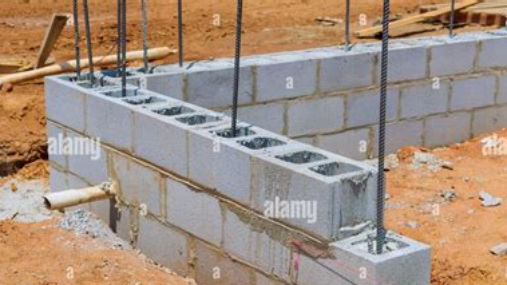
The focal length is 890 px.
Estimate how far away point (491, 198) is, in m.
8.867
